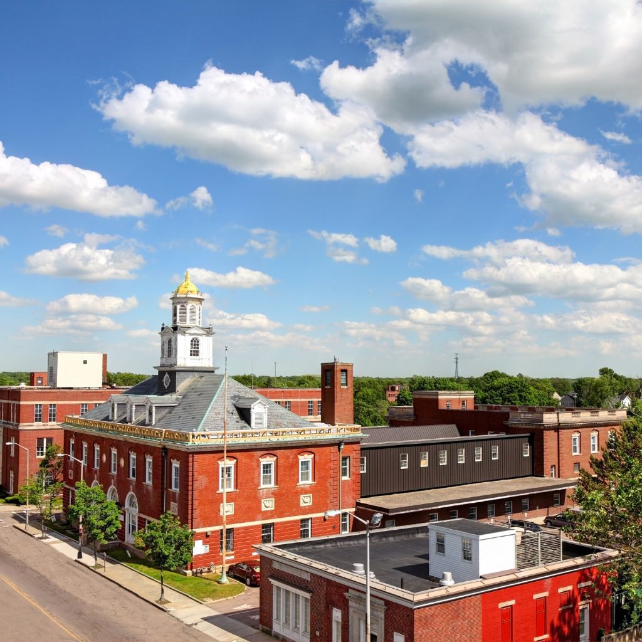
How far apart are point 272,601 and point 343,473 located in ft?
62.4

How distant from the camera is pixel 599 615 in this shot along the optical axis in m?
31.7

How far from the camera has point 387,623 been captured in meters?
26.5

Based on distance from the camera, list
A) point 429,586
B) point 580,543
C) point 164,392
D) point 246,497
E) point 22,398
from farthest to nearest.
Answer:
point 22,398
point 164,392
point 246,497
point 580,543
point 429,586

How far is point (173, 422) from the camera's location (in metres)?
49.1

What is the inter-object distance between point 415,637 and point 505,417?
46.0 m

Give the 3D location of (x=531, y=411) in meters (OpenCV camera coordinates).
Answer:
(22.80, 9.79, 71.06)

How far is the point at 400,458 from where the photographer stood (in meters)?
55.4

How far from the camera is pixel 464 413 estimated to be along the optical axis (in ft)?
243

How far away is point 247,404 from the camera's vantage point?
48719 millimetres

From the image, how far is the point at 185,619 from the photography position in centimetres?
3512

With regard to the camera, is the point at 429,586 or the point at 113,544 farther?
the point at 113,544

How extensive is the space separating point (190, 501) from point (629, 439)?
114 feet

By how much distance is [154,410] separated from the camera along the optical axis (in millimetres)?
51375

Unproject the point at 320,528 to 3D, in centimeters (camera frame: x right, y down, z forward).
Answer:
(-7, 1556, 4925)

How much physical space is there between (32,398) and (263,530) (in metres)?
41.1

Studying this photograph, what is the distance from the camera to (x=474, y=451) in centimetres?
6044

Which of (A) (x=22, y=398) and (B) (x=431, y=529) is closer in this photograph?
(B) (x=431, y=529)

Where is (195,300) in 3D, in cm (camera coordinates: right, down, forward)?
(-1092, -178, 5744)

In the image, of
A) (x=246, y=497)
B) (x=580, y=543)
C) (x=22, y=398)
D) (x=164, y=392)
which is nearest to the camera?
(x=580, y=543)

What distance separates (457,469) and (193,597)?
28.6m

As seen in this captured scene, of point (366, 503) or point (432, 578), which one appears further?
point (366, 503)

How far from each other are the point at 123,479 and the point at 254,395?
12869mm
